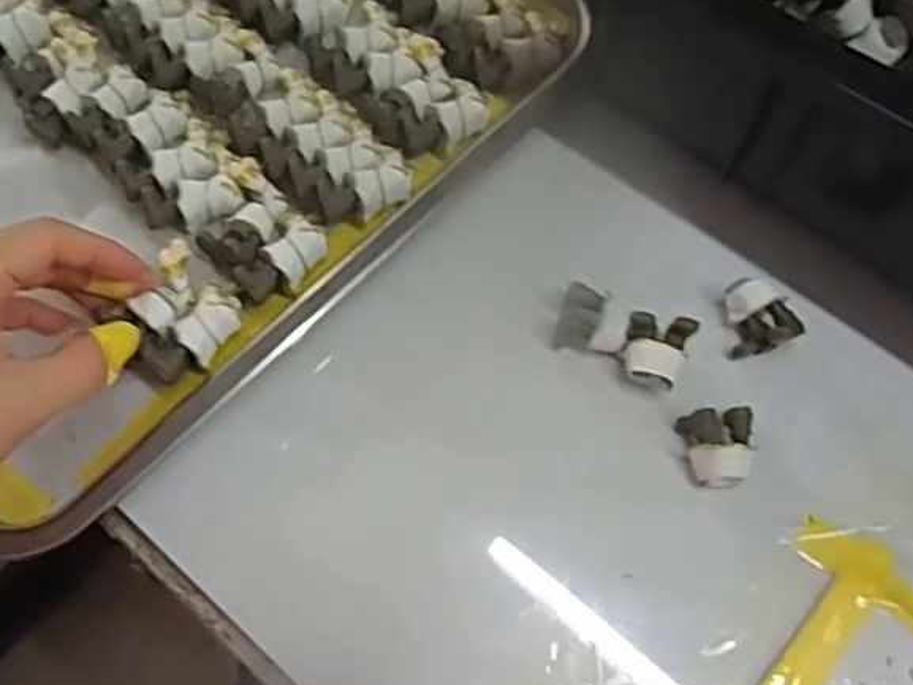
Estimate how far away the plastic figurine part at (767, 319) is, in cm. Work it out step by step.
Endpoints: (724, 325), (796, 312)
Physical size: about 2.8 cm
Size in pixels = sqrt((796 - 724)^2 + (325 - 312)^2) = 73 px
Focal length: about 920 px
Distance = focal length * physical size / size in pixels = 920 * 2.8 / 73 = 35.3 cm
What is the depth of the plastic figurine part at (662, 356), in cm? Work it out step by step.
Endpoints: (680, 315), (653, 391)
Physical size: about 3.1 cm
Size in pixels = sqrt((680 - 653)^2 + (391 - 315)^2) = 81 px
Distance = focal length * physical size / size in pixels = 920 * 3.1 / 81 = 35.2 cm
